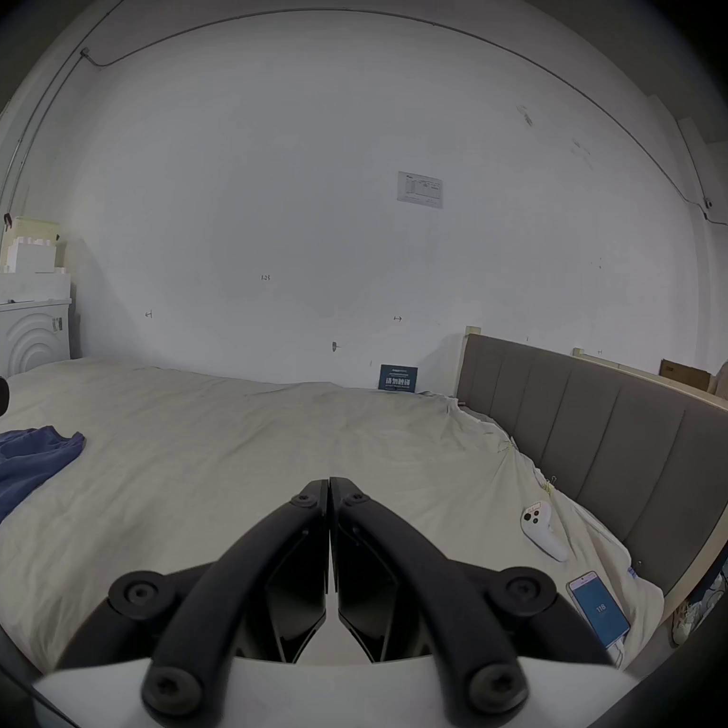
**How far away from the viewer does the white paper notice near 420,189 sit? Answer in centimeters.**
Roughly 105.8 cm

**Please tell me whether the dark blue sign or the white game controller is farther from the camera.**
The dark blue sign

